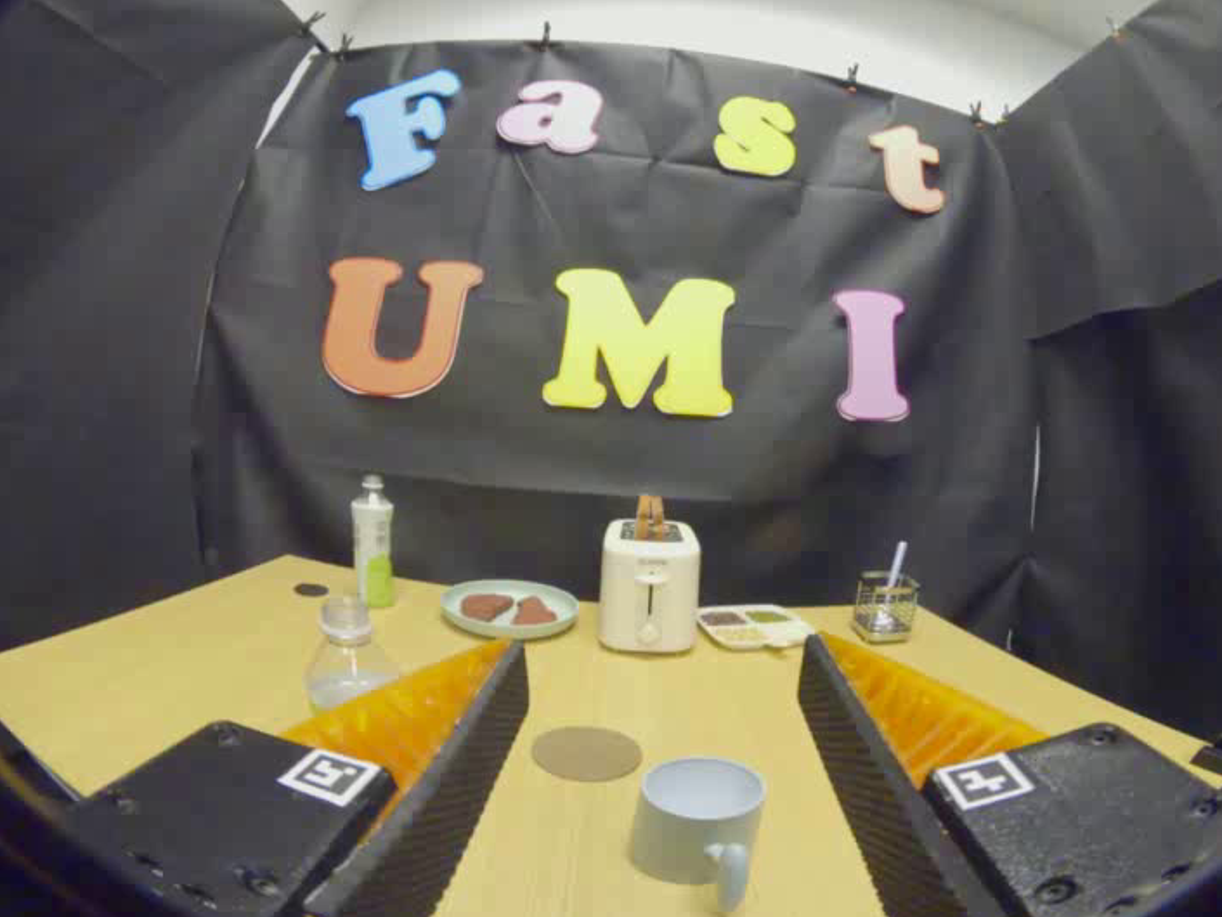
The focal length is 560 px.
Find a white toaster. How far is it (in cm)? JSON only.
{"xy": [650, 569], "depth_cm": 65.8}
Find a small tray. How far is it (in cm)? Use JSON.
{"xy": [758, 626], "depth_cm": 74.1}
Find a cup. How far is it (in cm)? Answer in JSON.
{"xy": [697, 820], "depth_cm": 21.6}
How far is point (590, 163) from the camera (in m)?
1.060
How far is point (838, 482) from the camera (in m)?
1.035
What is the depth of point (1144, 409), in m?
0.783
